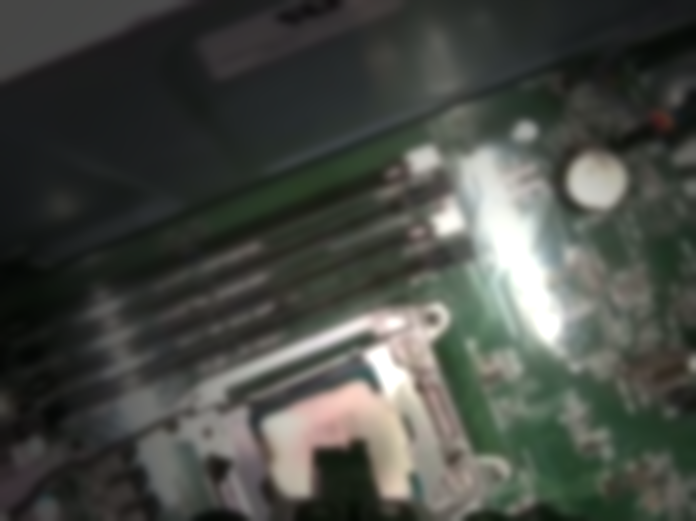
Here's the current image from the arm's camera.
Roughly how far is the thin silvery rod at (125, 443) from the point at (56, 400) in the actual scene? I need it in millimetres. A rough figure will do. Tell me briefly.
Best guess: 26 mm.
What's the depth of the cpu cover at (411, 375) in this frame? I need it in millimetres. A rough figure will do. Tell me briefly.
It's 183 mm away.
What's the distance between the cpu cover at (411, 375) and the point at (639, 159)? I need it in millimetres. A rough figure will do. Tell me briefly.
It comes to 106 mm.
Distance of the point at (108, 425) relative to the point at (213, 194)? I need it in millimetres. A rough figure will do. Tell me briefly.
Around 84 mm, point to point.
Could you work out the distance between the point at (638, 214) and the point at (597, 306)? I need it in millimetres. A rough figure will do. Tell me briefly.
They're about 34 mm apart.
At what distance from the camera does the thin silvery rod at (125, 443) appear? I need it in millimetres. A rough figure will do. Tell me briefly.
The thin silvery rod at (125, 443) sits about 179 mm away.
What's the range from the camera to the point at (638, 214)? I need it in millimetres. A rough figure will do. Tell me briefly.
194 mm or so.
